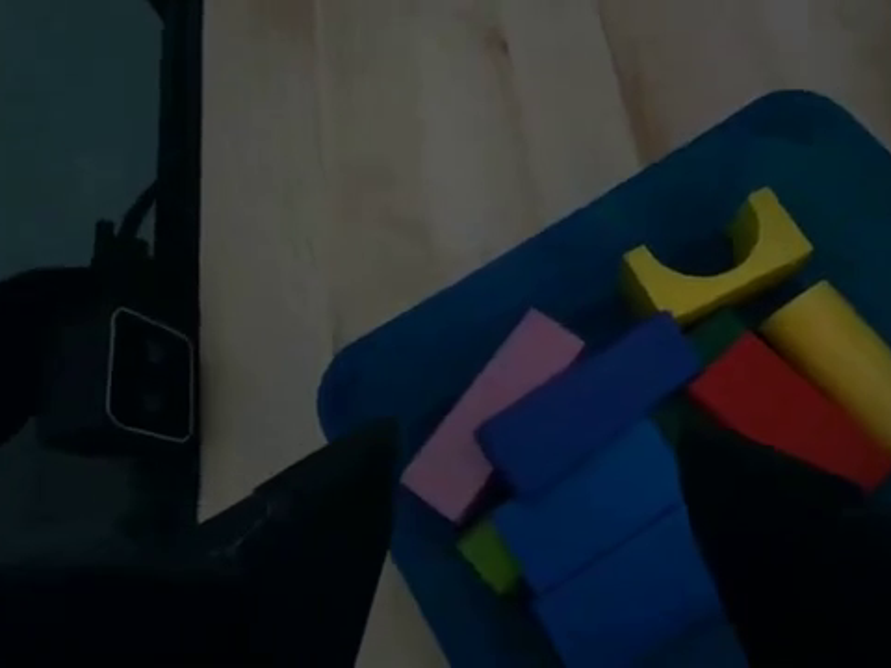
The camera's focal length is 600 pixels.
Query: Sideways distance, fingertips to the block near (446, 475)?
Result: 2.3cm to the left
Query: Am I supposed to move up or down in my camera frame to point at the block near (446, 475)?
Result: Down
